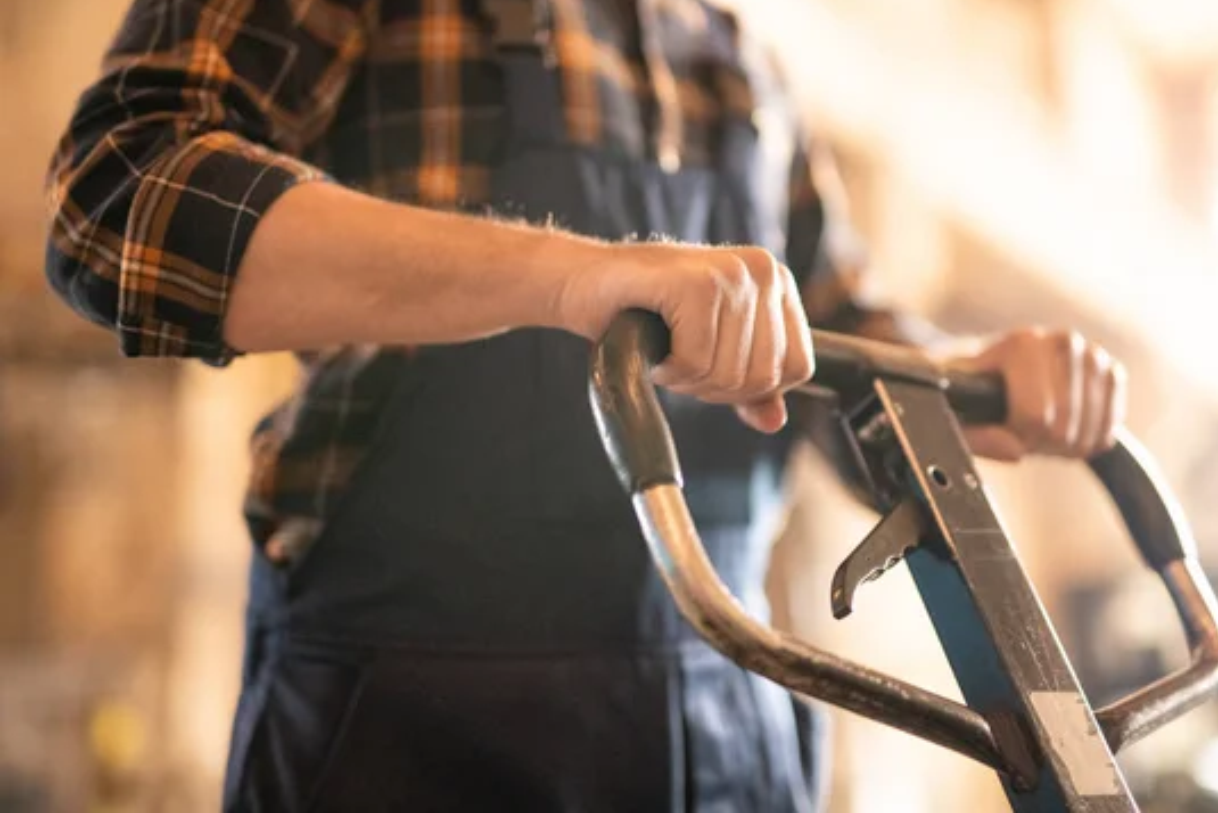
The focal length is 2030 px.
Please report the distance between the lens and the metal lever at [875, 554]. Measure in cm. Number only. 104.6
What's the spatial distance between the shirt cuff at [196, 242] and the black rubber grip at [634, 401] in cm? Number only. 28.0
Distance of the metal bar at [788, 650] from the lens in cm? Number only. 94.0
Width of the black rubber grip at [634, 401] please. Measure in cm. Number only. 3.2
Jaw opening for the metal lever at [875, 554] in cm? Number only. 2.1
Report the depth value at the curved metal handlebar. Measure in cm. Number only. 94.7
